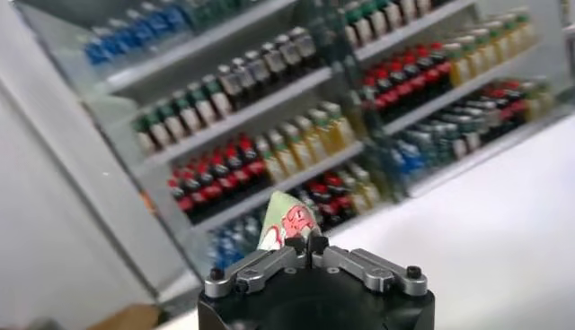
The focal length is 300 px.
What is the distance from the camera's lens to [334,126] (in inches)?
53.47

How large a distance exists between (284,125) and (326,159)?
0.876 ft

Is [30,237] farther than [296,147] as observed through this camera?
Yes

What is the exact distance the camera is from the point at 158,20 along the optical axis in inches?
45.65

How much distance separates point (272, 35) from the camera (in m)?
1.467

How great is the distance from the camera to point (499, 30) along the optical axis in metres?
1.356

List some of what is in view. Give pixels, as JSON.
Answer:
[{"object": "printed fabric", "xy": [286, 224]}]

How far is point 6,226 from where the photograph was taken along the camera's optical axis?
178.2 cm

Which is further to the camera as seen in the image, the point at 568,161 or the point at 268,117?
the point at 268,117

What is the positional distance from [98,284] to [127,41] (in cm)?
167.9

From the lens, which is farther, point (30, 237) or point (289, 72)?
point (30, 237)

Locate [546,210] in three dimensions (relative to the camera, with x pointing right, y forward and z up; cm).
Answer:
(42.6, 48.3, -6.7)

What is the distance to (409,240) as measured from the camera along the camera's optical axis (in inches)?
22.13

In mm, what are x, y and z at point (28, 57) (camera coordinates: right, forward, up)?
(-1402, 1589, 605)

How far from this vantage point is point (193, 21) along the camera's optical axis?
3.891 ft

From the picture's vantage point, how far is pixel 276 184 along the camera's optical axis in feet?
4.484

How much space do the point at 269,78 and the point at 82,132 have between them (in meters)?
1.241

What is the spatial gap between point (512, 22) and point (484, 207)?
1.288 meters
